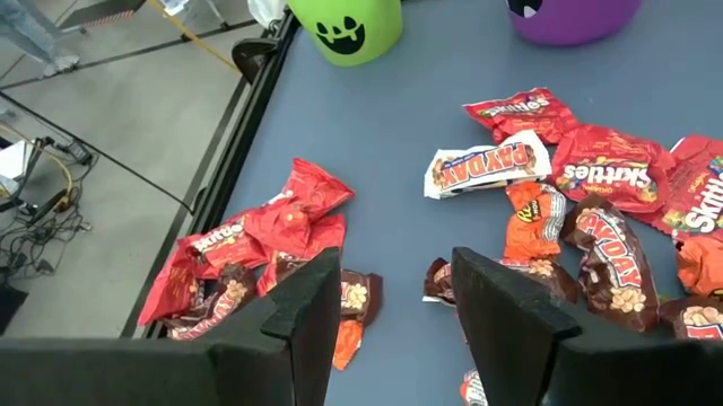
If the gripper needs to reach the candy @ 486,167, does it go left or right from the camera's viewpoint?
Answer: Right
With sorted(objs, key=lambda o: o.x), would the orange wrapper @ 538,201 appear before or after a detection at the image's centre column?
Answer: After
